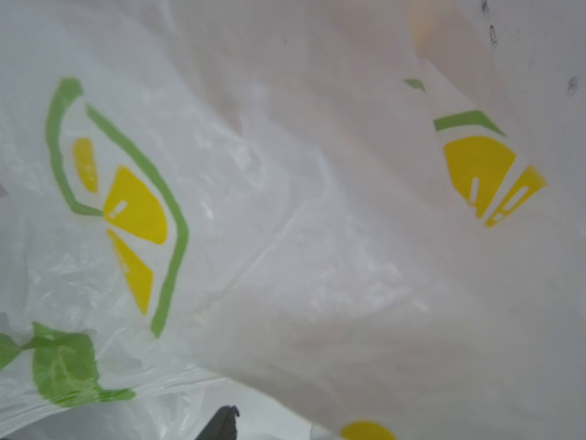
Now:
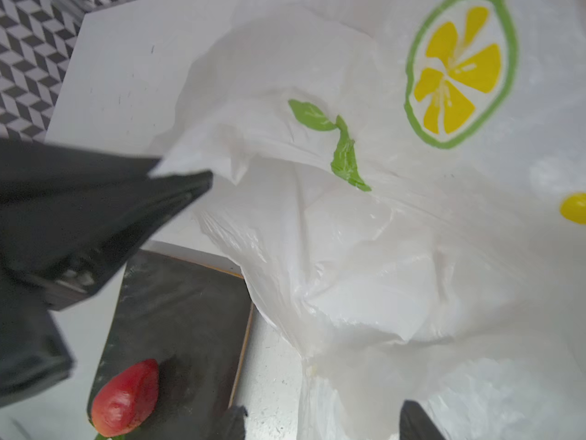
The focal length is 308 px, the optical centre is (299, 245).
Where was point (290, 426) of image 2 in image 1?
out of view
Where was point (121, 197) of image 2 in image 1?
out of view
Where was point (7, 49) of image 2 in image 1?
out of view
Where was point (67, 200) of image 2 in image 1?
out of view
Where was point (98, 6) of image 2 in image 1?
out of view
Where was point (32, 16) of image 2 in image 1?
out of view
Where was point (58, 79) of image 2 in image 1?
out of view
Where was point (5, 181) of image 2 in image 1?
out of view
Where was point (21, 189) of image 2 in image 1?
moved
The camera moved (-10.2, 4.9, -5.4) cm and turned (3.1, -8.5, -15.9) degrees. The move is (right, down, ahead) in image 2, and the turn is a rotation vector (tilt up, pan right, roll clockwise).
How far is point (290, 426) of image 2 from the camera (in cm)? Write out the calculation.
Match in image 1: out of view, so can't triangulate
Depth by eye ~ 28.0 cm
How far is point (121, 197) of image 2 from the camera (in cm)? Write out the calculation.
Match in image 1: out of view, so can't triangulate
Depth by eye ~ 12.2 cm
